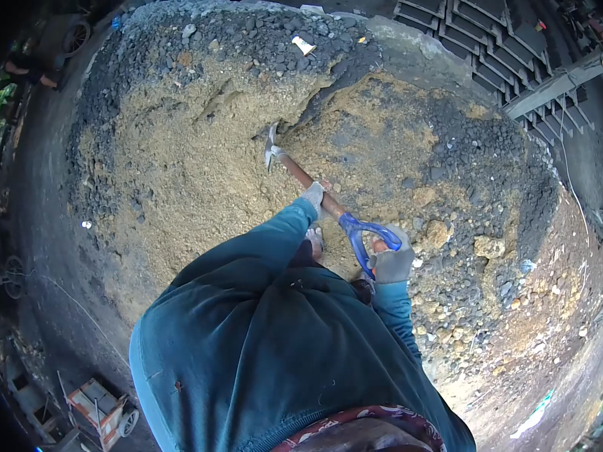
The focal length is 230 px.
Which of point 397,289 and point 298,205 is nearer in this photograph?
point 397,289

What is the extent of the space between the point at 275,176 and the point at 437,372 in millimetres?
1826

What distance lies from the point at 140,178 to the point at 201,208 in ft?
1.769

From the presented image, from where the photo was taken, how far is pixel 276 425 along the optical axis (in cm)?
11.0

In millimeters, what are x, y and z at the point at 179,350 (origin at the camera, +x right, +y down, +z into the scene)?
(-88, 87, 131)

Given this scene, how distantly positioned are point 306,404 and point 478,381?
2.279 meters

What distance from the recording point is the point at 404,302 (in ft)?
1.303

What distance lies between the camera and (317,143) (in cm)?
128.3

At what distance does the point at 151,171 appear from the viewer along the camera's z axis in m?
1.202

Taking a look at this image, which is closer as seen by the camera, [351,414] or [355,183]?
[351,414]

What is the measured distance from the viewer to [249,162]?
1.176 m

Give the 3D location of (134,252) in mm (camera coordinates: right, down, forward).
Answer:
(-1190, 185, 1327)

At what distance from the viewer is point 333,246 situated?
132.8 cm

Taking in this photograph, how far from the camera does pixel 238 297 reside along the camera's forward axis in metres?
0.229

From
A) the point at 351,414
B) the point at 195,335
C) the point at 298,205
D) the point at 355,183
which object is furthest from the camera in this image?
the point at 355,183

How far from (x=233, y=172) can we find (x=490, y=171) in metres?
1.505

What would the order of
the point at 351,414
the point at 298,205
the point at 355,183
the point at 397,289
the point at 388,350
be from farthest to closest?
the point at 355,183
the point at 298,205
the point at 397,289
the point at 388,350
the point at 351,414

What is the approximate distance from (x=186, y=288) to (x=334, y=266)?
3.852 feet

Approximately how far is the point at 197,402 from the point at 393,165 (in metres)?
1.397

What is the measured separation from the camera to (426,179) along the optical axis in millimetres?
1242

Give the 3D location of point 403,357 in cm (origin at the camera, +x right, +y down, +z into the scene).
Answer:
(12.3, 16.2, 23.1)

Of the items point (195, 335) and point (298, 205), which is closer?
point (195, 335)

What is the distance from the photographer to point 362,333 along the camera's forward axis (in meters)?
0.271
